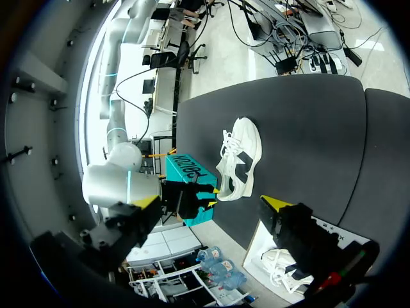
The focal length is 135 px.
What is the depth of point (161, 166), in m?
3.400
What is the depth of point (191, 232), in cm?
306.5
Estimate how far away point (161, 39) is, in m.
2.300
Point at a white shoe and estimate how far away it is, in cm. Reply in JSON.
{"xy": [240, 161], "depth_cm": 41.2}
